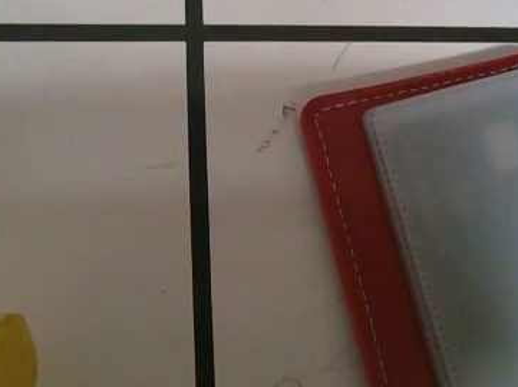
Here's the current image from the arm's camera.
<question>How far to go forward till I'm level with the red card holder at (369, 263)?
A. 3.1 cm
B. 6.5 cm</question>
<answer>A</answer>
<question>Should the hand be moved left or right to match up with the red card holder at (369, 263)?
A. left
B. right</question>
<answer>B</answer>
